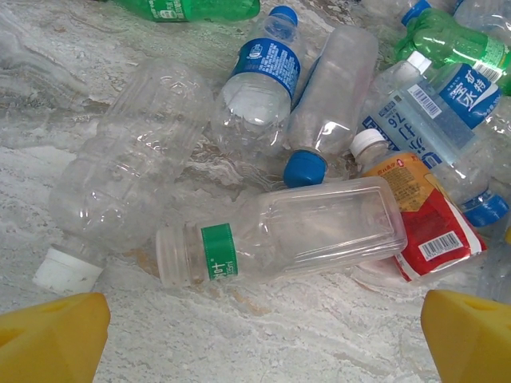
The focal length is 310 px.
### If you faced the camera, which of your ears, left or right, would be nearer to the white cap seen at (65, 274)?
right

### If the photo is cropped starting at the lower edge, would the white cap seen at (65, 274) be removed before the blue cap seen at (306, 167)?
yes

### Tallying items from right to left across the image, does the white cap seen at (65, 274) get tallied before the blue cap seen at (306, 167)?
no

